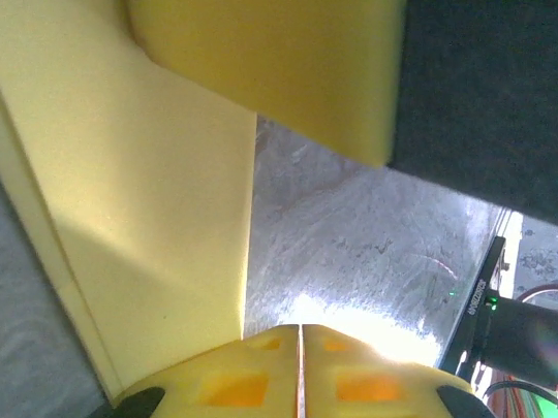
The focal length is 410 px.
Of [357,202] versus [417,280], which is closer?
[357,202]

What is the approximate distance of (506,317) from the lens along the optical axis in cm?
32.6

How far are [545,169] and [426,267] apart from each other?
0.18m

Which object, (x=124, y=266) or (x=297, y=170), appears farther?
(x=297, y=170)

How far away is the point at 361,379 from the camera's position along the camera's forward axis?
0.07 m

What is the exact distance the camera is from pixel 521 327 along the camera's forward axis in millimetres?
317

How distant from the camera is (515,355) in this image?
0.32 meters

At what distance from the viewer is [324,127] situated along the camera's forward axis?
41 millimetres

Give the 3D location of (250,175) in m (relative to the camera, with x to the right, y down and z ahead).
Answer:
(-0.006, -0.007, 0.082)

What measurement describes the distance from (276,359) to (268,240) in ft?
0.09

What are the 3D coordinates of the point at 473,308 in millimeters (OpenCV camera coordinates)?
(161, 82, 330)

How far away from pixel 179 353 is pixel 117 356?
13 millimetres

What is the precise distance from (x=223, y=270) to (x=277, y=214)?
0.067 ft

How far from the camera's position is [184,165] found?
0.07m

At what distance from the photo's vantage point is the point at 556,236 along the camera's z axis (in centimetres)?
59.9

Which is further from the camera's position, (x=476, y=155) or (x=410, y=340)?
(x=410, y=340)

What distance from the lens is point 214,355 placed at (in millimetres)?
76

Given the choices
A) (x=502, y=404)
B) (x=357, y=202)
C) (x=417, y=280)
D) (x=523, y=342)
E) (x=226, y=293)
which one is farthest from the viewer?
(x=502, y=404)

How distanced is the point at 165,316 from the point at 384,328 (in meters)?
0.12

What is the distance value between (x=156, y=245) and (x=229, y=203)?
17 mm

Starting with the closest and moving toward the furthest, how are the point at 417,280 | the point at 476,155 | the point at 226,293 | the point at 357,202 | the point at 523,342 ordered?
the point at 476,155
the point at 226,293
the point at 357,202
the point at 417,280
the point at 523,342

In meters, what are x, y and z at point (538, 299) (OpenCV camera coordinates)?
(0.251, 0.088, 0.384)

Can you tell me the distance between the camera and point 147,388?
2.58 inches
